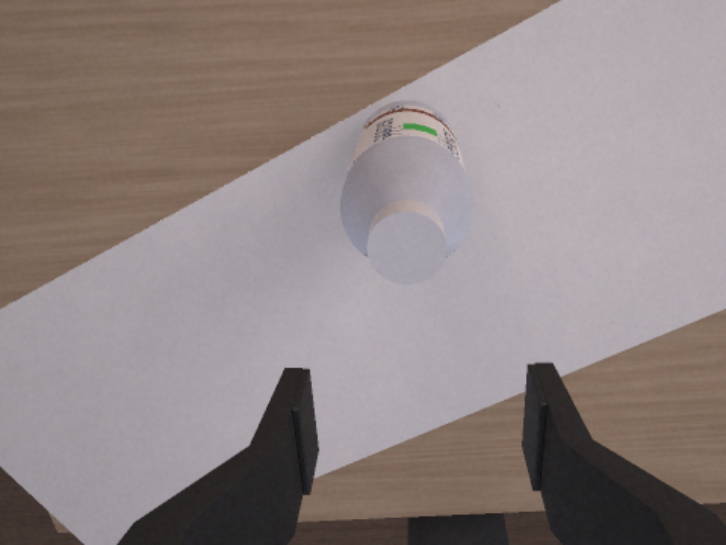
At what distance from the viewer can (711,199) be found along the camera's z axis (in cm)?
35.4

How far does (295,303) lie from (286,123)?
0.12 metres

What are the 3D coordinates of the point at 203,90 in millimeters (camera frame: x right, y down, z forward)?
(-89, -103, 350)

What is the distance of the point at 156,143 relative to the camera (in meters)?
0.37

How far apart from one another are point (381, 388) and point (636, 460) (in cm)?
20.3

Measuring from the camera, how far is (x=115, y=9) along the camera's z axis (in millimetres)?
335

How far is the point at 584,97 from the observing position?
1.096 feet

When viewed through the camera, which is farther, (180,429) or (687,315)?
(180,429)

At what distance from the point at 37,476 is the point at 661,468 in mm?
477

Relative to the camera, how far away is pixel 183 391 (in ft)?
1.45

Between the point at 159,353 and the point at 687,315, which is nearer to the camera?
the point at 687,315

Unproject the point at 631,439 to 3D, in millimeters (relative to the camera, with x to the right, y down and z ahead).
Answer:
(199, 124, 440)

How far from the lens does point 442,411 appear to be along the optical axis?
43.5 centimetres

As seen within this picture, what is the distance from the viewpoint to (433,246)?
0.23 metres

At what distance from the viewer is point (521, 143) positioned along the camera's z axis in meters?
0.35

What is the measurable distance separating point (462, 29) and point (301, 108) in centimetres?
9.9

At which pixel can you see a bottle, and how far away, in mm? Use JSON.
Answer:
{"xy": [407, 193], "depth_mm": 239}

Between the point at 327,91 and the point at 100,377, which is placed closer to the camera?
the point at 327,91
